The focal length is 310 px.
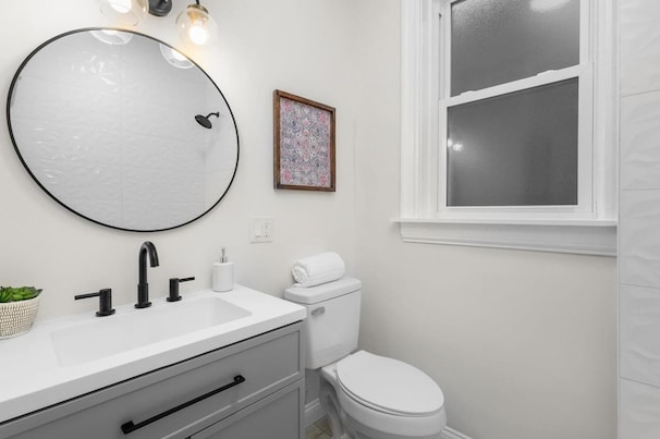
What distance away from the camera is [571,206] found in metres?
1.23

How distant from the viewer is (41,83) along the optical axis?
94 centimetres

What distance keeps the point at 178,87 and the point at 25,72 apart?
43 centimetres

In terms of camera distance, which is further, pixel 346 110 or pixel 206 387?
pixel 346 110

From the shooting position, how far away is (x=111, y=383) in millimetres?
670

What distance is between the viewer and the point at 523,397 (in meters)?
1.28

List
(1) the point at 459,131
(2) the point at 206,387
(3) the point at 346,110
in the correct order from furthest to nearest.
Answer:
(3) the point at 346,110 > (1) the point at 459,131 > (2) the point at 206,387

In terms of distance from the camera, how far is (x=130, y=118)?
3.61 feet

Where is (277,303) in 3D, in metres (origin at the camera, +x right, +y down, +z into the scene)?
(-0.19, 0.30, 1.11)

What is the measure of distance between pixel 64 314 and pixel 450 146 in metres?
1.74

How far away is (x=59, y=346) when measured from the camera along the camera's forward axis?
0.88 m

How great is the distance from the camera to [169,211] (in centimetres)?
120

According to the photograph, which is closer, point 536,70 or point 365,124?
point 536,70

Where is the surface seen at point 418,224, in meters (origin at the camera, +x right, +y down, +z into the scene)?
(0.45, 0.03, 1.57)

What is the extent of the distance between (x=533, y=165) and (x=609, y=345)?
0.74m

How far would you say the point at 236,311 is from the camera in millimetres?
1096

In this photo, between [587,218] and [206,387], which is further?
[587,218]

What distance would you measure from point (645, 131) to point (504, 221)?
0.51 meters

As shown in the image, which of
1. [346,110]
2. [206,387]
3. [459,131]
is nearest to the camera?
[206,387]

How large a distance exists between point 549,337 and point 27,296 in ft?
5.68

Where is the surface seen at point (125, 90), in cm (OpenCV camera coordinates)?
(-71, -45, 109)

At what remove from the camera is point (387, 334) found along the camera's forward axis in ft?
5.76

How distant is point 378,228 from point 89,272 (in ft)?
4.31
